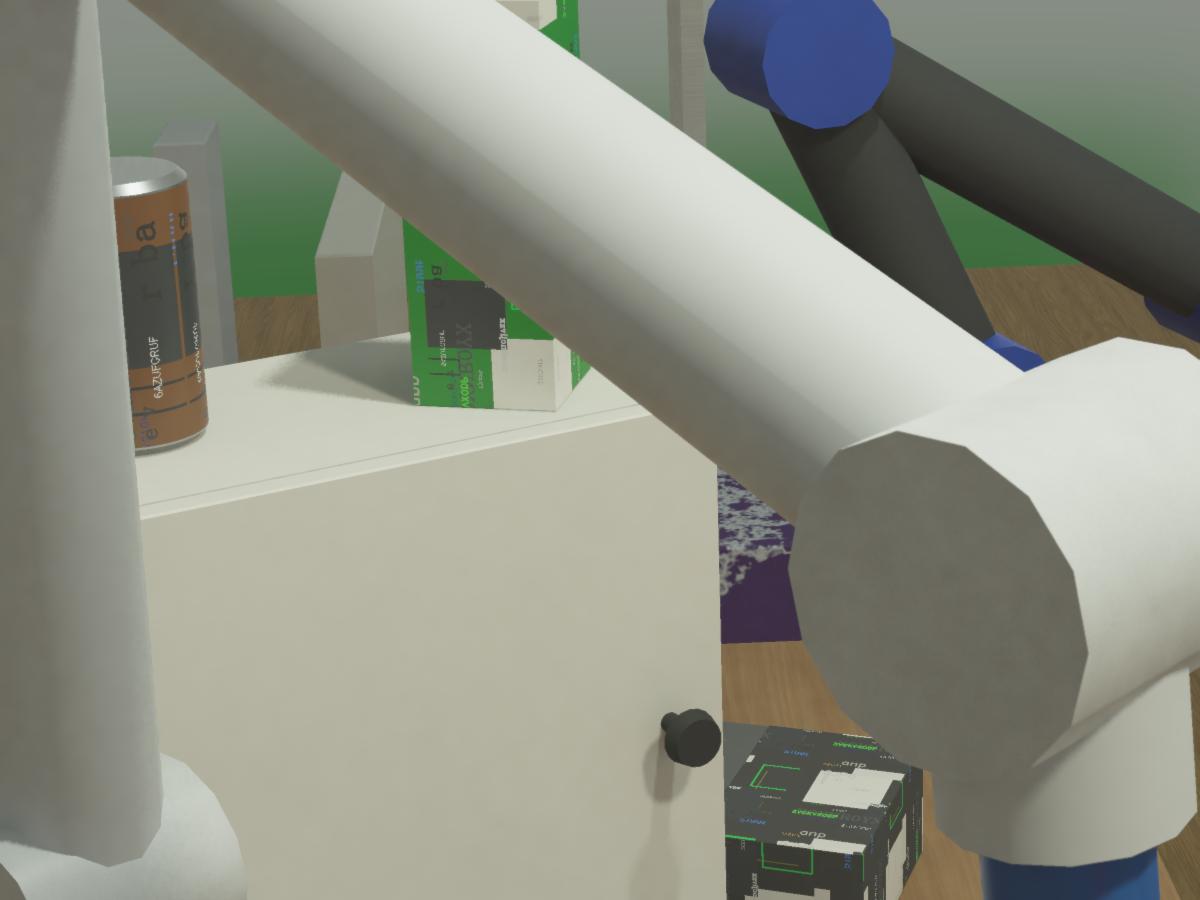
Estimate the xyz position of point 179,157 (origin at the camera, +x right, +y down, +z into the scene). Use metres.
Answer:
(-0.657, -0.457, 4.053)

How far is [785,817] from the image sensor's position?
52.20 inches

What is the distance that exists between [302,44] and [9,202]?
7.83 inches

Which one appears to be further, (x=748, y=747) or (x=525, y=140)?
(x=748, y=747)

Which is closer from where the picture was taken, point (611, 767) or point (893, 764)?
point (611, 767)

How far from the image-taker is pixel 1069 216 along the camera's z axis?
1.554 m

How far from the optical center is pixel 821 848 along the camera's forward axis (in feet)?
4.243

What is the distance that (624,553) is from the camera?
1190 mm

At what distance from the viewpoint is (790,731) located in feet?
4.666

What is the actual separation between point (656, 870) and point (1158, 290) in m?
0.565

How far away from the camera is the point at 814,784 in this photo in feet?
4.463

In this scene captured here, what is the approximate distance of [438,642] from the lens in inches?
45.48

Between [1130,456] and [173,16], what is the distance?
1.119 ft

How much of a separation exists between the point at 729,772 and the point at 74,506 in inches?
25.83

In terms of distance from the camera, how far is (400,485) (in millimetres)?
1124

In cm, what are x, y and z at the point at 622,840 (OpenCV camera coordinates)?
(1.1, 18.6, 123.5)

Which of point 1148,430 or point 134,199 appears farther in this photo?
point 134,199
